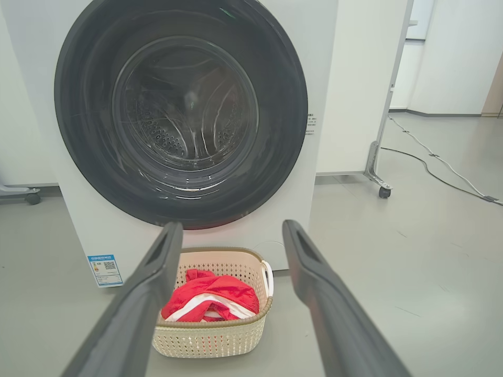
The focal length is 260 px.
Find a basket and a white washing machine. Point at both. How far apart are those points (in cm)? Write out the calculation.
Basket: pixel (228, 338), depth ≈ 45.4 cm
White washing machine: pixel (177, 84), depth ≈ 49.1 cm
Offset across the image ≈ 47.1 cm
Depth offset = 49.1 - 45.4 = 3.7 cm
Total distance = √(offset across the image² + depth offset²) = √(47.1² + 3.7²) = 47.2 cm
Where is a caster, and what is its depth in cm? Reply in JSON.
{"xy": [32, 198], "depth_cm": 114.3}
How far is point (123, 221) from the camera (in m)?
0.58
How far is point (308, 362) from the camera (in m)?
0.51
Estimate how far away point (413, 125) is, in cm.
238.4
